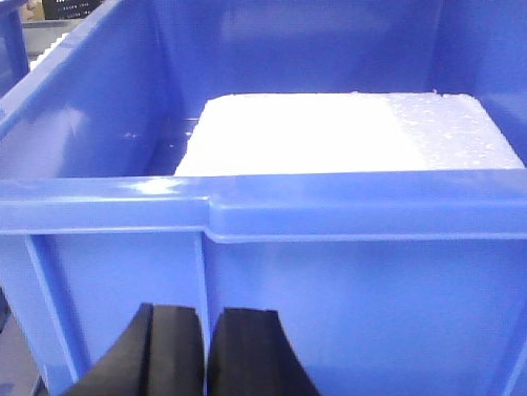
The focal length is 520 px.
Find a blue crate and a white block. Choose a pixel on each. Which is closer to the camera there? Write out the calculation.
Blue crate: at (399, 277), depth ≈ 20.7 cm
White block: at (322, 131), depth ≈ 41.7 cm
Depths: 20.7 < 41.7
Answer: blue crate
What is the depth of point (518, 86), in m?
0.408
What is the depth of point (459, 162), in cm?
36.7
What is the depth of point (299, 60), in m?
0.579
